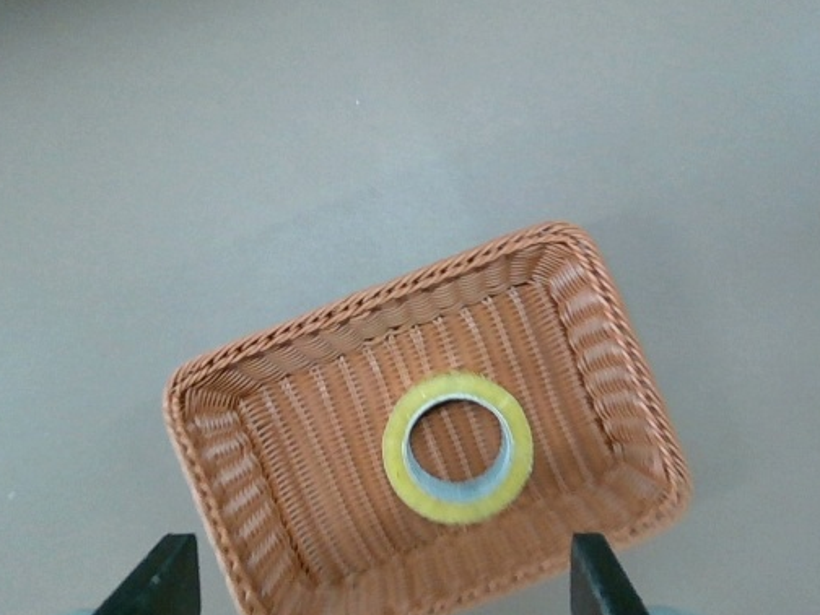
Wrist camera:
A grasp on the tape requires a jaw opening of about 116 mm.
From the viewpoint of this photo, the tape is 517 mm away.
